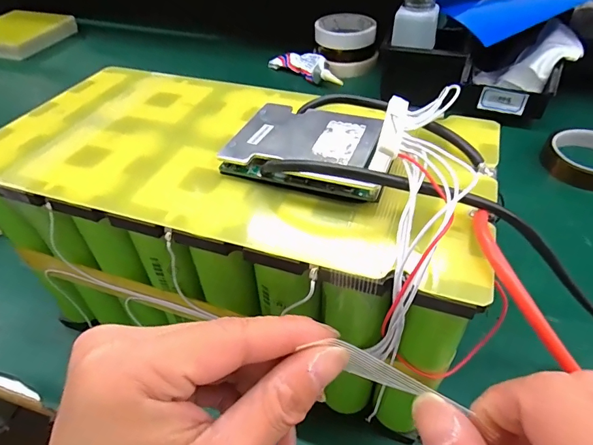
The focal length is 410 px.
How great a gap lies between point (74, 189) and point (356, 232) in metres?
0.140

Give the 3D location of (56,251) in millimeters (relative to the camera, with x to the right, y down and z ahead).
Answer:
(-136, 17, 237)

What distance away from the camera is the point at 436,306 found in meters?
0.152

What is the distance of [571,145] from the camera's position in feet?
1.435

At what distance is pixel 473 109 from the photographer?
499mm

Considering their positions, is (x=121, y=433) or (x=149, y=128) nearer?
(x=121, y=433)

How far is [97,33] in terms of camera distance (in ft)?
2.684

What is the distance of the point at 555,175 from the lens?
440 millimetres

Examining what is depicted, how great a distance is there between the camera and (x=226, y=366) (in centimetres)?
13.9

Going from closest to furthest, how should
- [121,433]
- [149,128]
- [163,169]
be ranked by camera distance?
[121,433] < [163,169] < [149,128]

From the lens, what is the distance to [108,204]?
0.197 m

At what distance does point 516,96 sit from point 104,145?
44.5 cm

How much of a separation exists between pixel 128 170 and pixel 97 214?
0.097ft

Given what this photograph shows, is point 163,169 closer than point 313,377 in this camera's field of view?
No

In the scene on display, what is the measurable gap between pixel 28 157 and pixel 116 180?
0.190 ft

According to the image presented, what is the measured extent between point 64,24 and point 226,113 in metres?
0.700

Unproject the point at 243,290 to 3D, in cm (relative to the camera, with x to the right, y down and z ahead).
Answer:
(-2.6, 3.4, 20.4)

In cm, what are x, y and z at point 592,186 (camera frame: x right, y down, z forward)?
(31.4, -3.8, 42.1)

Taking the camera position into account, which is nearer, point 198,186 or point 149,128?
point 198,186

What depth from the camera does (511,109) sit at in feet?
1.573

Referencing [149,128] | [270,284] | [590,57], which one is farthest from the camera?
[590,57]

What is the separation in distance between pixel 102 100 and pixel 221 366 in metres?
0.217

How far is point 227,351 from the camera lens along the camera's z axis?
139 millimetres
